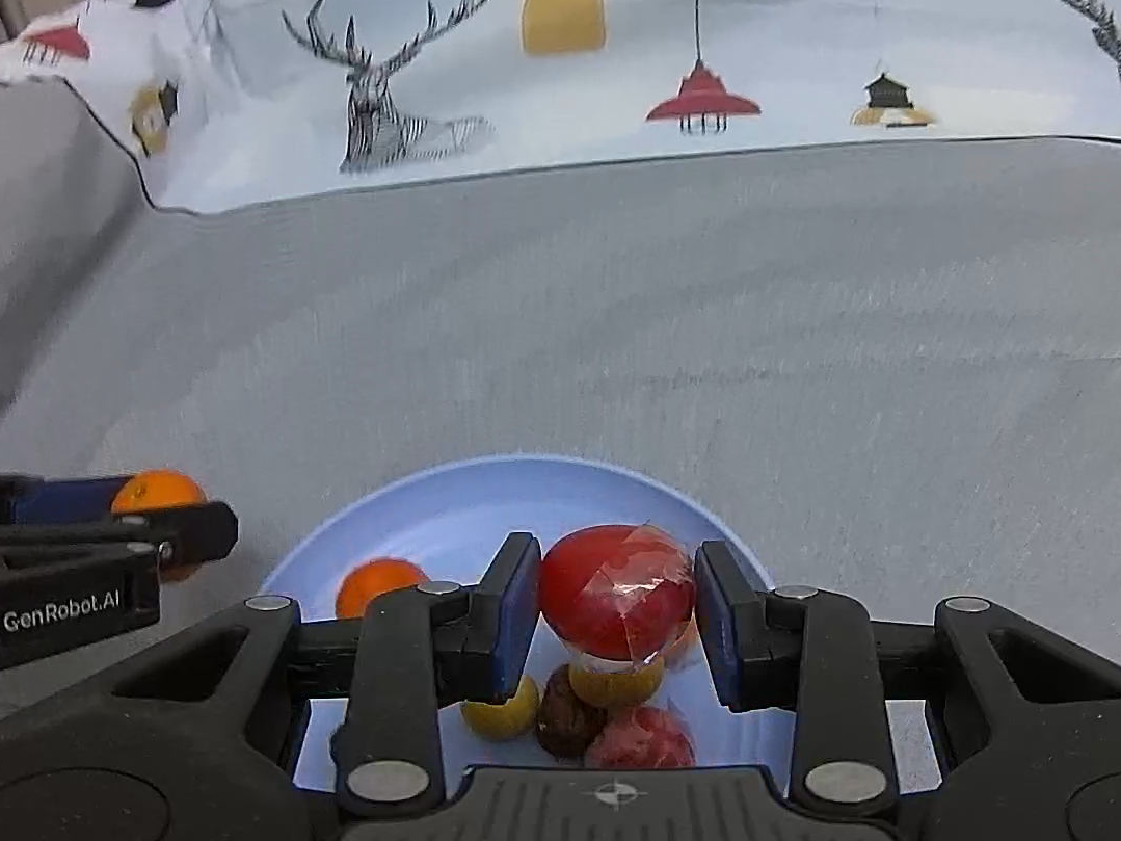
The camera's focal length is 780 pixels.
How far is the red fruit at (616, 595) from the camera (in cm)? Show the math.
True size ≈ 2.5 cm
Edge pixels: (616, 525), (616, 660)
Apparent size = 660 - 525 = 135 px
Depth = focal length × true size / apparent size = 780 × 2.5 / 135 = 14.4 cm
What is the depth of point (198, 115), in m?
0.579
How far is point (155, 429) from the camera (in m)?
0.365
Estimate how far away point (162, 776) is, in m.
0.051
